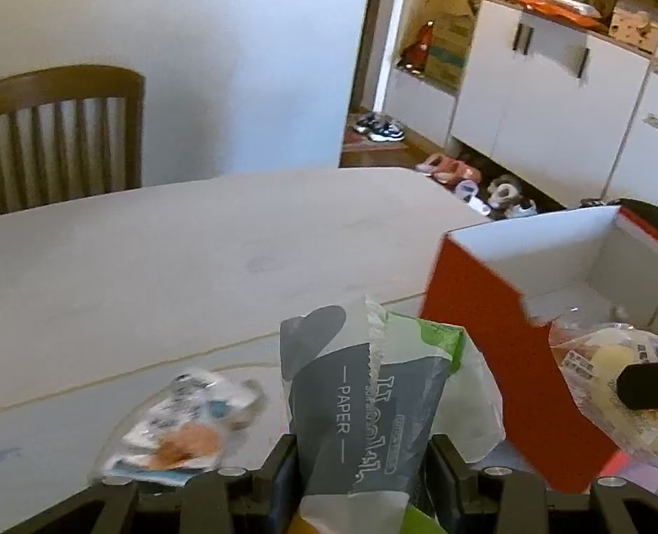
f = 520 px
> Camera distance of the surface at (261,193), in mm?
649
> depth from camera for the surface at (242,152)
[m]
1.388
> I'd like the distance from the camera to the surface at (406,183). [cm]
73.7
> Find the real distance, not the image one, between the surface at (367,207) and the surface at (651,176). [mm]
1724
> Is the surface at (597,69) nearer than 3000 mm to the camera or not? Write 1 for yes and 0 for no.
1
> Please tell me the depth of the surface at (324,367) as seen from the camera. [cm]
12.9
